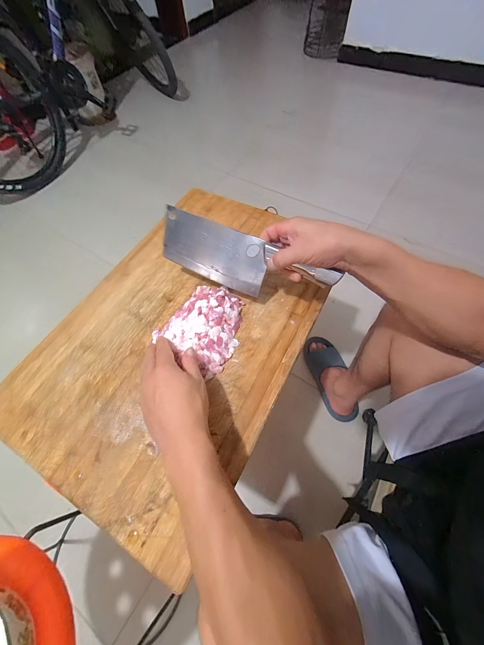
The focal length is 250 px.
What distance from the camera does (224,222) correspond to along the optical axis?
55.0 centimetres

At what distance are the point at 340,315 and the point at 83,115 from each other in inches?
81.75

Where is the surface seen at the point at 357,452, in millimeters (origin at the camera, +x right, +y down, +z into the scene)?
(334, 377, 724)

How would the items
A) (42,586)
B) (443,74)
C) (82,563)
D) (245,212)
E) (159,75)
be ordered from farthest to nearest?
(159,75), (443,74), (82,563), (245,212), (42,586)

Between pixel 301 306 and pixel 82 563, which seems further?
pixel 82 563

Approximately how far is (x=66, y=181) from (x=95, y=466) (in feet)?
5.024

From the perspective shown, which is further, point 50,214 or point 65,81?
point 65,81

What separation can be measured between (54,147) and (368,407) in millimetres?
2136

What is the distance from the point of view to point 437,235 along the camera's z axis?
1367 millimetres

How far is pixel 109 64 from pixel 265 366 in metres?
2.644

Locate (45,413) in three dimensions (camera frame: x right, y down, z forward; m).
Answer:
(-0.287, 0.133, 0.367)

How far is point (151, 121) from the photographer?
168.0 centimetres

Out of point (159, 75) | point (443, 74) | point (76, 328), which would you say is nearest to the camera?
point (76, 328)

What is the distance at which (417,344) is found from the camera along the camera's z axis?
0.406 m

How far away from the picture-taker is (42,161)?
151.6 centimetres

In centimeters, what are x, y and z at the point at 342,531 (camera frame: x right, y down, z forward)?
(16.3, 33.7, 40.5)

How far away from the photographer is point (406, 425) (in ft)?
1.432

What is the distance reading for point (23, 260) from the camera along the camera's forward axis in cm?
124.9

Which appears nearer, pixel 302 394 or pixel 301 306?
pixel 301 306

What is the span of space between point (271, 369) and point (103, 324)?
0.299 m

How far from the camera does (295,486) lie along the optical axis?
0.700 meters

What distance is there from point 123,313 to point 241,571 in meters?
0.387

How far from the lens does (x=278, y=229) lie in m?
0.352
